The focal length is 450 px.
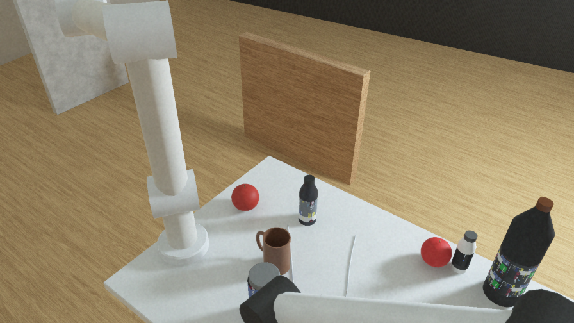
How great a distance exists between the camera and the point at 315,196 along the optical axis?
1246mm

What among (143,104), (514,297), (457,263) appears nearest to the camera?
(143,104)

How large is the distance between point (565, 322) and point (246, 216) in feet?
3.139

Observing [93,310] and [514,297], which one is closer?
[514,297]

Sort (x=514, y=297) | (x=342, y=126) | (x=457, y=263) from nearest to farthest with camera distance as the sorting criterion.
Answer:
(x=514, y=297)
(x=457, y=263)
(x=342, y=126)

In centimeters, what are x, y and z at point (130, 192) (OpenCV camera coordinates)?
(-86.8, 17.2, 248.0)

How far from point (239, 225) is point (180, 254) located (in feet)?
0.658

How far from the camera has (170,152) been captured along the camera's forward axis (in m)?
0.979

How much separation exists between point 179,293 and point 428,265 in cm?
65.6

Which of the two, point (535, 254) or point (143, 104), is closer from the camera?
point (143, 104)

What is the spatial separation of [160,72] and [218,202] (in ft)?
1.988

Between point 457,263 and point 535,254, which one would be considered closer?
point 535,254

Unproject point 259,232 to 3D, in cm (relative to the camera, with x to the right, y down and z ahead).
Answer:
(-7.2, 18.4, 116.4)

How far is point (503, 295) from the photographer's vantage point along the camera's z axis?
107.7 cm

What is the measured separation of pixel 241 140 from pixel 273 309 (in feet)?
7.318

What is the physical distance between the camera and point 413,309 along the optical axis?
1.865ft

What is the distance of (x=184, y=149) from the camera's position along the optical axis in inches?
110.42

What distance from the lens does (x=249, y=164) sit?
8.822 ft

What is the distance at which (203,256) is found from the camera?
1.208m

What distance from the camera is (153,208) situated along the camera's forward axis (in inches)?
41.80

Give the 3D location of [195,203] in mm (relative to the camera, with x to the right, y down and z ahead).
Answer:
(-222, 102, 1087)

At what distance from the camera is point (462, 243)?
1.127 m

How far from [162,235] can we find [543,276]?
1.763m
